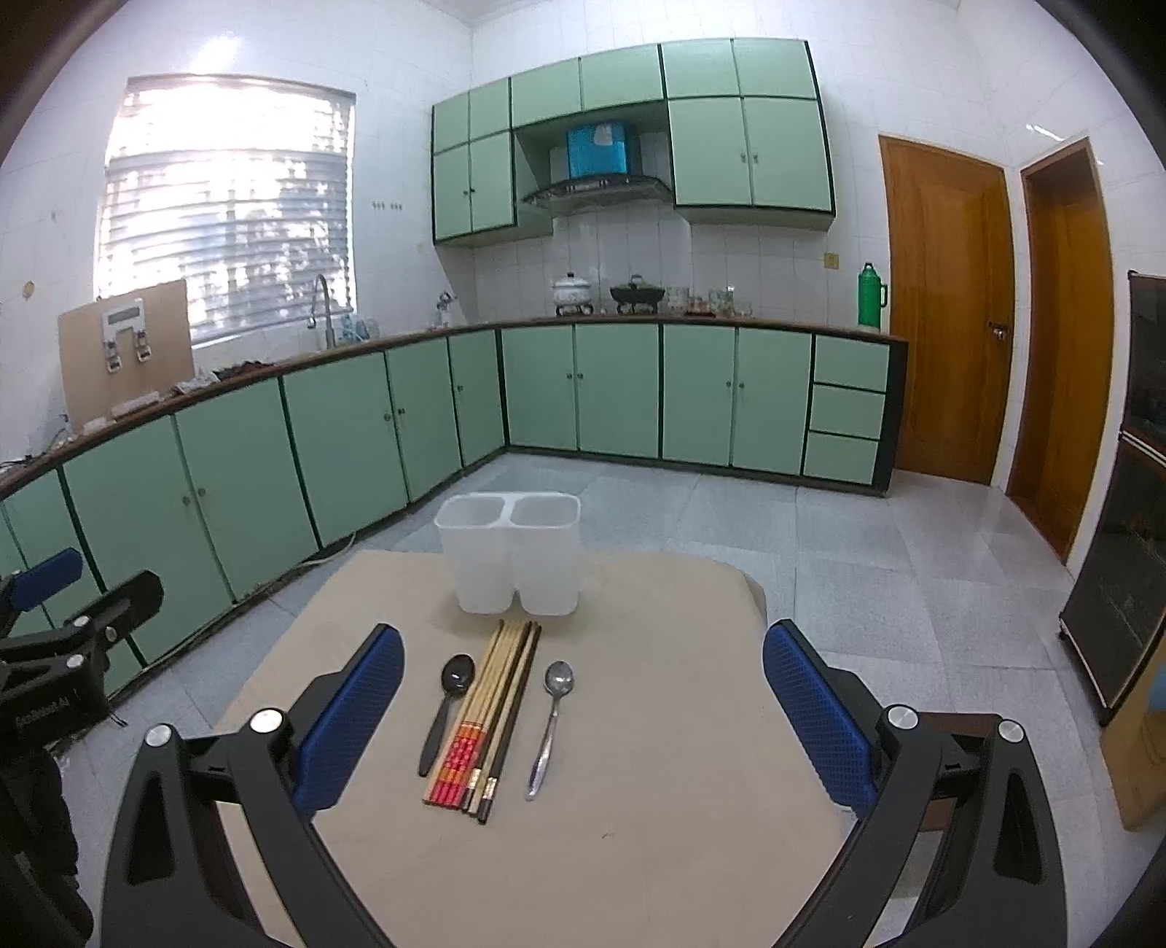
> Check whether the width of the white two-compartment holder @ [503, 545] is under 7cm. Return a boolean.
False
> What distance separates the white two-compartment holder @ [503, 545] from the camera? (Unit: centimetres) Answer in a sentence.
Measured from the camera, the white two-compartment holder @ [503, 545] is 45.6cm away.
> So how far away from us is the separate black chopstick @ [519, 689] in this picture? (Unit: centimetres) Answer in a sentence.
The z-distance from the camera to the separate black chopstick @ [519, 689] is 39.1cm.
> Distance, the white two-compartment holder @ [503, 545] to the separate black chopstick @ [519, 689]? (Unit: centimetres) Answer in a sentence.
distance from the white two-compartment holder @ [503, 545] to the separate black chopstick @ [519, 689] is roughly 14.8cm
